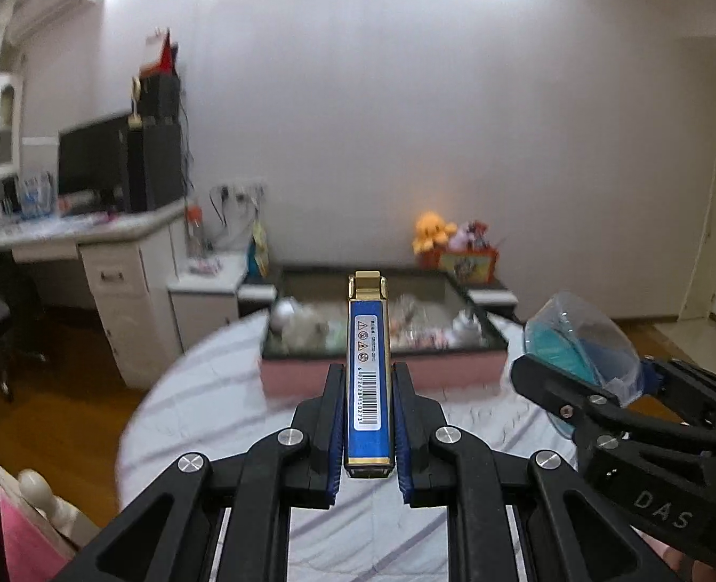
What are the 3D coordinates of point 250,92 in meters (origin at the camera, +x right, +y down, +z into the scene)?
(-0.466, -0.850, 1.168)

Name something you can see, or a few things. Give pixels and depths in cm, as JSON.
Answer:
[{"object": "slim blue-and-gold lighter", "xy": [369, 375], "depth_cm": 10.9}]

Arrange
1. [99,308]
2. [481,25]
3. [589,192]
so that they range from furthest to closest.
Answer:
[589,192], [481,25], [99,308]

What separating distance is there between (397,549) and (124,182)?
135.2cm

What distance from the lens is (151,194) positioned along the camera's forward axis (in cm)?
102.8

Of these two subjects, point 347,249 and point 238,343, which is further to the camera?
point 347,249

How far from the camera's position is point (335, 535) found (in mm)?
188

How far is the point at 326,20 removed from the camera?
1.05 metres

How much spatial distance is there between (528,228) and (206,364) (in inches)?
63.55

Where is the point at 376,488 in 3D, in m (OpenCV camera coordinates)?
(0.014, 0.158, 0.229)

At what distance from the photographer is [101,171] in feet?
3.56

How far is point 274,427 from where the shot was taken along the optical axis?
0.28m

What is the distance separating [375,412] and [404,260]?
146.8 cm

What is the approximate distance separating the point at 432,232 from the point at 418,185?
241mm

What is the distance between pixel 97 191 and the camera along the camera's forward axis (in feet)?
3.72

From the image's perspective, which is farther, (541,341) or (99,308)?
(99,308)

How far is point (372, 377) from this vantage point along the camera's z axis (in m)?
0.11

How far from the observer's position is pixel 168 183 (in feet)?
3.72
